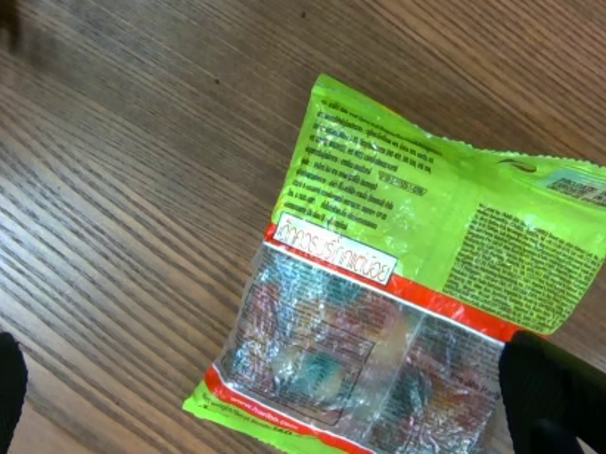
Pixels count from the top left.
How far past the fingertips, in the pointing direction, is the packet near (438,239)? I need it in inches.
3.5 in.
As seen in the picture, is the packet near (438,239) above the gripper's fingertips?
Yes.
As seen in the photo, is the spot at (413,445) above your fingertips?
No.
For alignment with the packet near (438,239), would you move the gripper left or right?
Right.
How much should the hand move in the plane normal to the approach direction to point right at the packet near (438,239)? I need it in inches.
Right: 2.7 in, down: 1.1 in.
